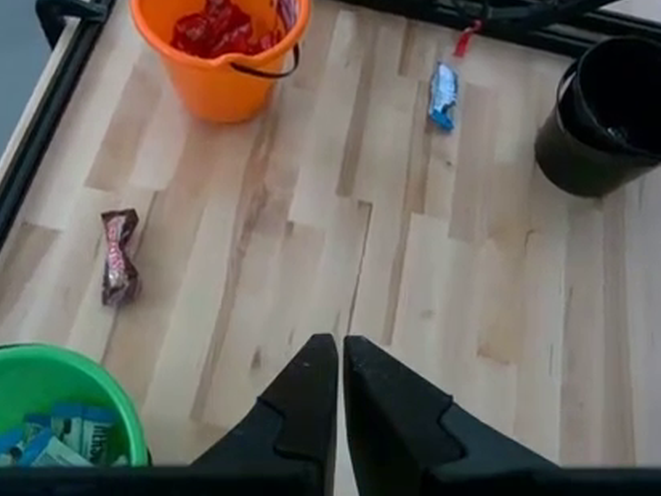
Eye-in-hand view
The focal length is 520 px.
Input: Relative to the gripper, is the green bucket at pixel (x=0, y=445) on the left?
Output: yes
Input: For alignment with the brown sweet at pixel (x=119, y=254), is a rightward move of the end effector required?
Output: no
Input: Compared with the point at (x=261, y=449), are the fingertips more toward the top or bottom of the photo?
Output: top
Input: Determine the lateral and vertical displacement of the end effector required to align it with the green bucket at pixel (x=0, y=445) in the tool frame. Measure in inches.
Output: left: 9.7 in, down: 8.8 in
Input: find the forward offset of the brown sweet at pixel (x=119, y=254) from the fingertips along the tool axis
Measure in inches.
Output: 14.8 in
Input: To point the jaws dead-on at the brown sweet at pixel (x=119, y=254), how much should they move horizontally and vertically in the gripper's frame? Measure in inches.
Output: left: 7.0 in, down: 4.1 in
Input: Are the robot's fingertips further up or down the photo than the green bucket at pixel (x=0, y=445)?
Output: up
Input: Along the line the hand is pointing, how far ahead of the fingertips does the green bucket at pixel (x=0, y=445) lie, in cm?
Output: 24.4 cm
